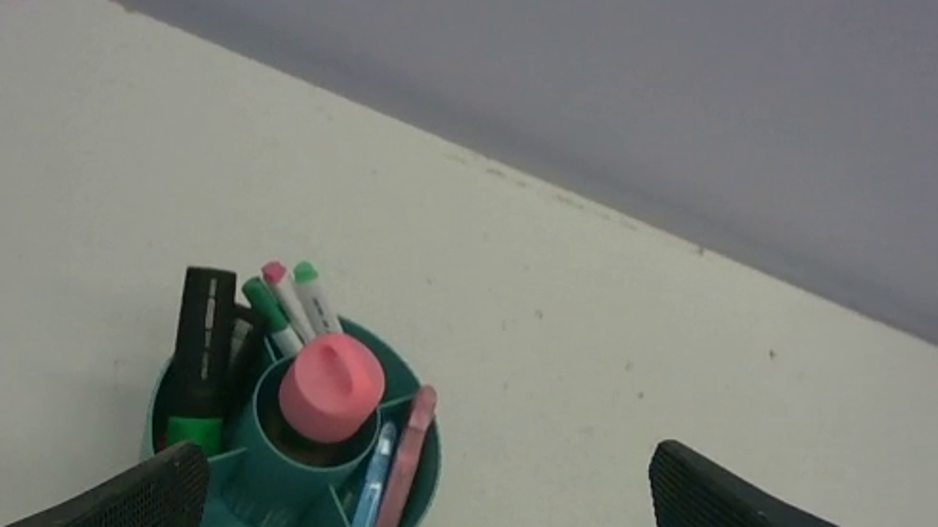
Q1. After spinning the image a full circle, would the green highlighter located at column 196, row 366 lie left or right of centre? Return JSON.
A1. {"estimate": "left"}

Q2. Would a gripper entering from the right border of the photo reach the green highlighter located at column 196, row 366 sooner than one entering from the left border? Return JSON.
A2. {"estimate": "no"}

